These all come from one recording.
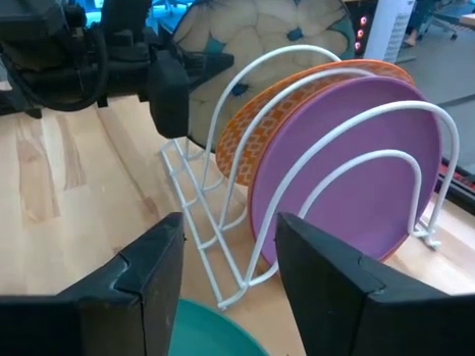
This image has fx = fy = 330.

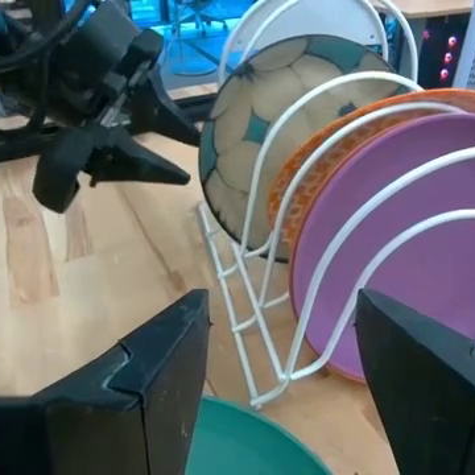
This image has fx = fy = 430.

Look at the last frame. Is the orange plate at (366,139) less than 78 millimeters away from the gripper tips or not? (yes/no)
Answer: no
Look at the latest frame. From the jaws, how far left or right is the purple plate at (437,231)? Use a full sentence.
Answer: I need to move sideways to line up with the purple plate at (437,231), and the move is 111 millimeters right.
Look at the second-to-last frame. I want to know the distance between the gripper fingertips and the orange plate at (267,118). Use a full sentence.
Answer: The orange plate at (267,118) lies roughly 177 millimeters from the fingertips.
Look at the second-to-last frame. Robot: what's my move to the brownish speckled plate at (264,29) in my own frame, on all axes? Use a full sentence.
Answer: Measured from the fingertips in the gripper frame, the brownish speckled plate at (264,29) lies 45 millimeters right, 71 millimeters up and 278 millimeters forward.
